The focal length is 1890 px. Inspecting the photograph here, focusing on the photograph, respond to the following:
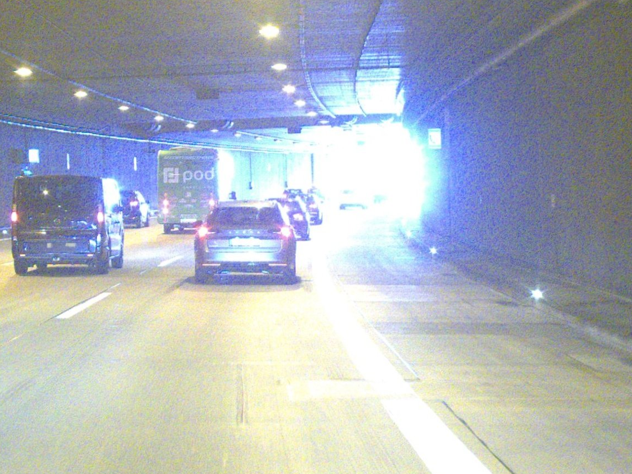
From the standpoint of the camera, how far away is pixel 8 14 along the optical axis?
35913mm

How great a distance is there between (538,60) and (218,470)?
2507cm

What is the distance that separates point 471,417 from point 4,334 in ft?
28.6

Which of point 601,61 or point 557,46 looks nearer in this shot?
point 601,61

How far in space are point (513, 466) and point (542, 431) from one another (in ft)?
6.04

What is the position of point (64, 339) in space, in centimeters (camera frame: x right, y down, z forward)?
(-267, 108, 2008)

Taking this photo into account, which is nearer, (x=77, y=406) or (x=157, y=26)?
(x=77, y=406)

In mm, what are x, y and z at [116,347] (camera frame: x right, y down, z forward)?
(-2022, 1114, 19181)

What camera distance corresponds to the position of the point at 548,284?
30.1 m

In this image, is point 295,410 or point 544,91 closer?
point 295,410

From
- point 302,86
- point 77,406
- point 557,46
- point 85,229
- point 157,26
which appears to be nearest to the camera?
point 77,406

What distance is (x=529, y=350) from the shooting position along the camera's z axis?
1907cm

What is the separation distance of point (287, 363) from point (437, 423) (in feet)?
15.2

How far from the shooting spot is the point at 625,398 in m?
14.8

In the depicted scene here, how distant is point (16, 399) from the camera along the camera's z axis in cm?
1432

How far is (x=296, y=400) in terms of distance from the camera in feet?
47.0

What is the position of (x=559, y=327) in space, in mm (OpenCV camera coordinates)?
(2896, 1070, 22726)

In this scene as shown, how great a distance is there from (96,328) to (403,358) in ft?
16.6

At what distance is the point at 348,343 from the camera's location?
19965 millimetres

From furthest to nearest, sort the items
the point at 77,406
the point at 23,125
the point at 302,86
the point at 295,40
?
the point at 23,125 > the point at 302,86 > the point at 295,40 > the point at 77,406

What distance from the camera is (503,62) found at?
3789 cm

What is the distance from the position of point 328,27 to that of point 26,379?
88.1ft

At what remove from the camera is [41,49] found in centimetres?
4476
